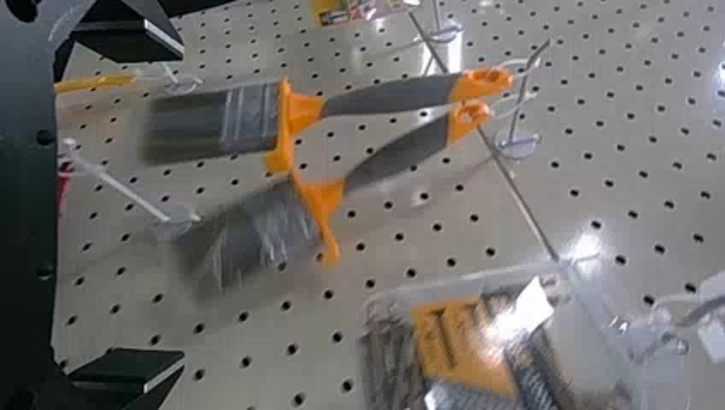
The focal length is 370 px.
Q1. i need the depth for the spot at pixel (613,173)
(in inches) Round it. Reply in plain English.
A1. Seen from the camera, the spot at pixel (613,173) lies at a depth of 11 inches.

Q2. Is the camera closer to the spot at pixel (245,333) than to the spot at pixel (563,67)? Reply YES or NO.
A2. YES.

Q3. Depth to the spot at pixel (89,82), please. (in inches) Round it. Reply in plain English.
A3. The spot at pixel (89,82) appears at a camera distance of 14 inches.

Q4. The spot at pixel (200,221) — depth? (in inches) Round it. Reply in plain English.
A4. The scene depth at the spot at pixel (200,221) is 11 inches.

Q5. Tell me if the spot at pixel (479,209) is beyond 7 inches from the camera. Reply YES or NO.
A5. YES.

Q6. Say the depth of the spot at pixel (70,251). (in inches) Round it. Reply in plain English.
A6. In this image, the depth of the spot at pixel (70,251) is roughly 11 inches.

